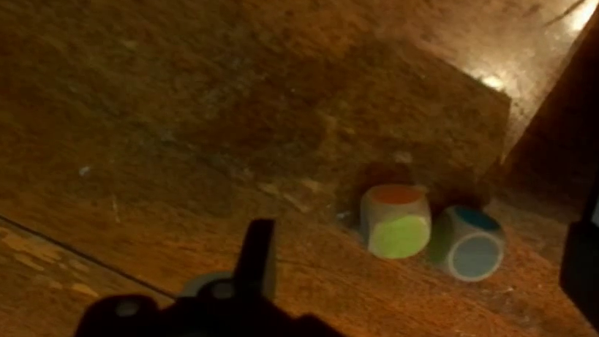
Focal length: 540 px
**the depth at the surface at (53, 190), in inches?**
7.0 inches

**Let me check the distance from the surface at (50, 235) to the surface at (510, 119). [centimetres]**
15.9 centimetres

